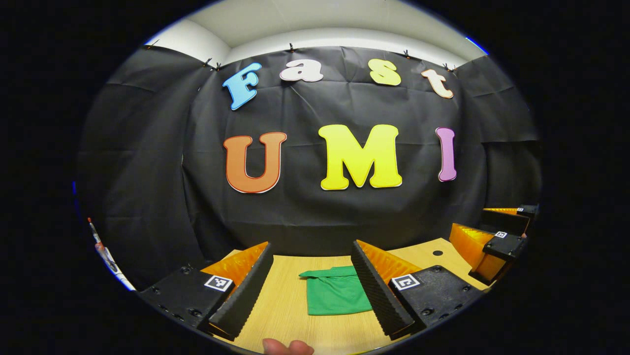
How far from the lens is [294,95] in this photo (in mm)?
597

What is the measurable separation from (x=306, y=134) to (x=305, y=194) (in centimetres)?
26.2

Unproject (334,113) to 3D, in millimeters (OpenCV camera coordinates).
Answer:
(83, -313, 582)

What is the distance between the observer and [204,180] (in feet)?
1.847

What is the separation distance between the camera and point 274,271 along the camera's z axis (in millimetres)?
482

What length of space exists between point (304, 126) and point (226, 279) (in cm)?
61.3

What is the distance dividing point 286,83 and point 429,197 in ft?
2.850

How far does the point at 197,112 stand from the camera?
56.3 cm

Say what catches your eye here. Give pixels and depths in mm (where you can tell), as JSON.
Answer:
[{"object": "wooden table", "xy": [283, 315]}, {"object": "green shirt", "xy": [334, 295], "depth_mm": 337}, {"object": "black cloth wall", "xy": [315, 217], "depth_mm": 587}]

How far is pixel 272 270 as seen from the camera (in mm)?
487

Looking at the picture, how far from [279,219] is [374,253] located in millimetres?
531

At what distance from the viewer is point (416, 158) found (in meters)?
0.560

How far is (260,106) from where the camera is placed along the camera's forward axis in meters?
0.603

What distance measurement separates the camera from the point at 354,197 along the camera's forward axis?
1.876 feet

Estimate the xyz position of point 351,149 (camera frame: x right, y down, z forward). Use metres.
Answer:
(0.138, -0.134, 0.569)
